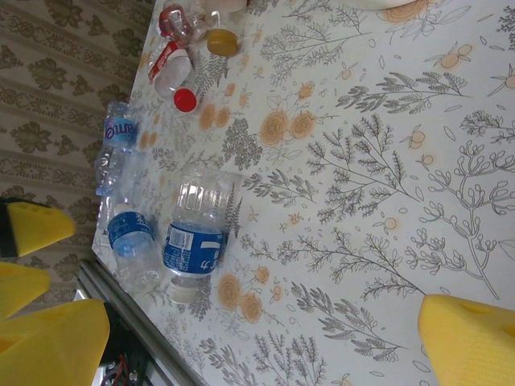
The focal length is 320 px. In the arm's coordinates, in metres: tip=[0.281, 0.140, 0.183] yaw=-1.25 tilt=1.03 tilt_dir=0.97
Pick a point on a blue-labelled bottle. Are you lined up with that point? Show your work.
Blue-labelled bottle: at (194, 243)
Where the gripper would land, going straight down: (442, 299)
Gap right in the image ~ -0.223 m
Gap up in the image ~ 0.061 m
Image right, in the arm's axes = (cos(yaw), sin(yaw)) = (cos(-1.25), sin(-1.25)) = (0.315, -0.949)
Image up, in the arm's axes = (-sin(yaw), cos(yaw)) = (0.949, 0.315)
Move = gap right * image right + gap up * image up = -0.223 * (0.315, -0.949) + 0.061 * (0.949, 0.315) = (-0.012, 0.231) m
New position = tip + move = (0.281, 0.140) + (-0.012, 0.231) = (0.269, 0.371) m
Length of the move = sqrt((-0.012)**2 + 0.231**2) = 0.231 m
Lined up (within 0.02 m)? 0.231 >= 0.02, so no
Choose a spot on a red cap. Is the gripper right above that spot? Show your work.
Red cap: at (185, 100)
Where the gripper would land, going straight down: (442, 299)
Gap right in the image ~ -0.285 m
Gap up in the image ~ 0.280 m
Image right, in the arm's axes = (cos(yaw), sin(yaw)) = (cos(-1.25), sin(-1.25)) = (0.315, -0.949)
Image up, in the arm's axes = (-sin(yaw), cos(yaw)) = (0.949, 0.315)
Move = gap right * image right + gap up * image up = -0.285 * (0.315, -0.949) + 0.280 * (0.949, 0.315) = (0.176, 0.359) m
New position = tip + move = (0.281, 0.140) + (0.176, 0.359) = (0.457, 0.499) m
Length of the move = sqrt(0.176**2 + 0.359**2) = 0.400 m
Lined up (within 0.02 m)? 0.400 >= 0.02, so no
